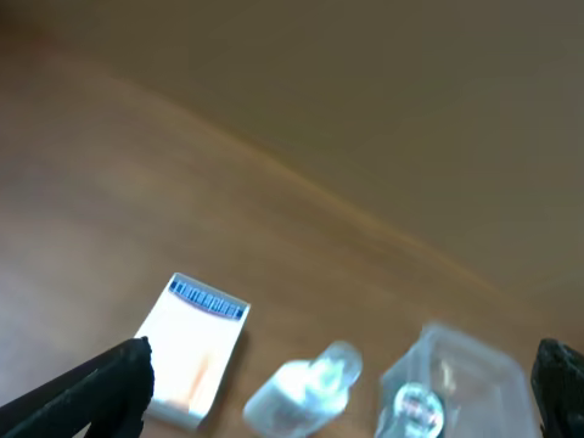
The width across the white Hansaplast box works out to 78 mm.
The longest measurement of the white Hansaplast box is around 117 mm.
